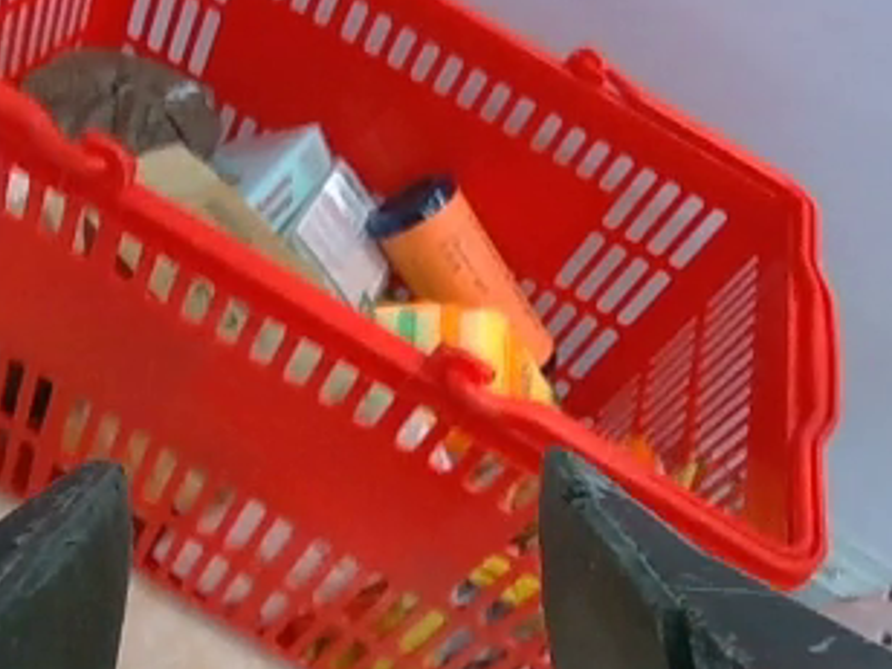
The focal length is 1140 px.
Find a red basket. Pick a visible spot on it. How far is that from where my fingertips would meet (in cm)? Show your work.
Where the fingertips would meet: pixel (329, 483), depth ~ 14.9 cm
Red basket: pixel (322, 522), depth ~ 48.5 cm
Ahead = object depth - fingertip depth = 48.5 - 14.9 = 33.6 cm
Right of the fingertips ~ 0.0 cm
Down from the fingertips ~ 6.0 cm
Total distance = sqrt(ahead**2 + right**2 + down**2) = sqrt(33.6**2 + 0.0**2 + 6.0**2) = 34.1 cm
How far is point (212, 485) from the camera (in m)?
0.500
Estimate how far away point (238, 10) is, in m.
0.673
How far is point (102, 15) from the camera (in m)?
0.687
